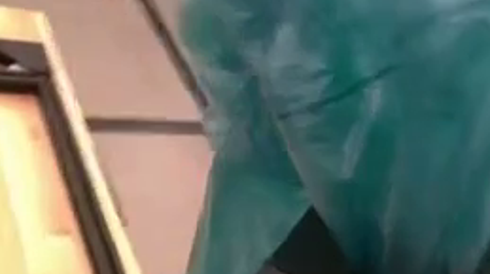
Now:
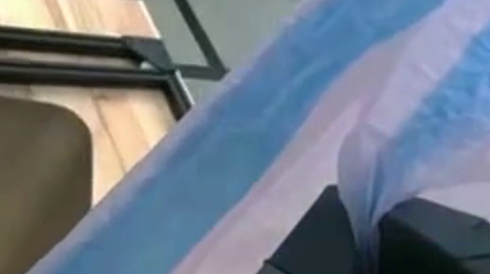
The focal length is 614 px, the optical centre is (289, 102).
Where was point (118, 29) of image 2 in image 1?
out of view
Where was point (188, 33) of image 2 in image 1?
[187, 91]
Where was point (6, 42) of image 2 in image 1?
out of view
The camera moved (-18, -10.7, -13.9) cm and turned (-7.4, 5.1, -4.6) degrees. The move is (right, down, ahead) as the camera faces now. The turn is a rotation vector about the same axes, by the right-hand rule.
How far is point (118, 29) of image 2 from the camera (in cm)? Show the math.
Match in image 1: out of view, so can't triangulate
Depth ≈ 84.4 cm
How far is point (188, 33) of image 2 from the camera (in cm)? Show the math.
Match in image 1: (187, 91)
Lens distortion: small
Without the rotation = (187, 91) rotated by (7.4, -5.1, 4.6) degrees = (133, -1)
Disparity in x = 133 - 188 = -55 px
Pixels from centre = 133 - 289 = -156 px
Depth = (focal length × move right - pixels from centre × move ahead) / disparity = (614 × (-18) - (-156) × (-13.9)) / (-55) = (-11052 - 2168.4) / (-55) = -13220.4 / (-55) = 240.4 cm
